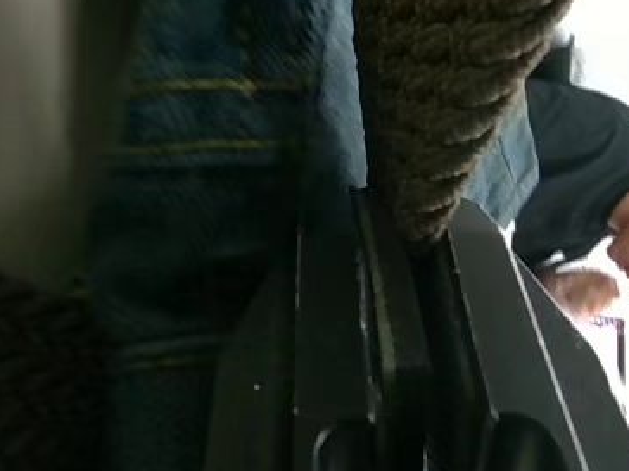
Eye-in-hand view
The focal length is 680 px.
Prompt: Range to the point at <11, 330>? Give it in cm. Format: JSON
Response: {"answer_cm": 8.4}

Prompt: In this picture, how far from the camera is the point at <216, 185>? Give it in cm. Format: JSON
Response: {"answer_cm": 8.7}

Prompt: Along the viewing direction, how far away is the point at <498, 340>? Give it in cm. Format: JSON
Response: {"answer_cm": 6.3}

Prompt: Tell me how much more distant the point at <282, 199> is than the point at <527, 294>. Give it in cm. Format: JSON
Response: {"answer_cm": 2.3}

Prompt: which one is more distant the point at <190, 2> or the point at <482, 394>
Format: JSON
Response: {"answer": "point at <190, 2>"}

